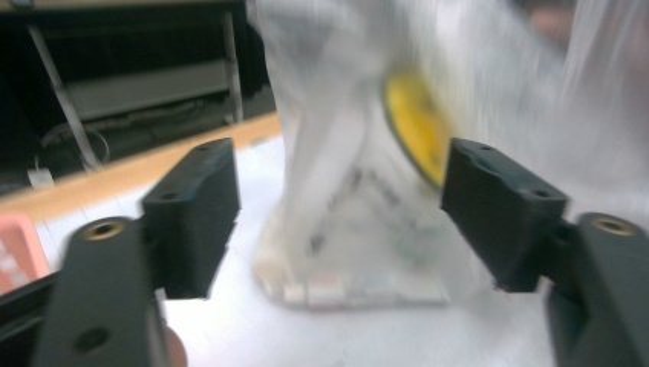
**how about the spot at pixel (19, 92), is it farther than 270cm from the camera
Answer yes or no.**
no

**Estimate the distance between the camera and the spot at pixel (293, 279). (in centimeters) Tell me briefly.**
28.1cm, roughly.

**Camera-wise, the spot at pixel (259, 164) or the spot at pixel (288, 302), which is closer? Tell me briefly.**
The spot at pixel (288, 302), by the look of it.

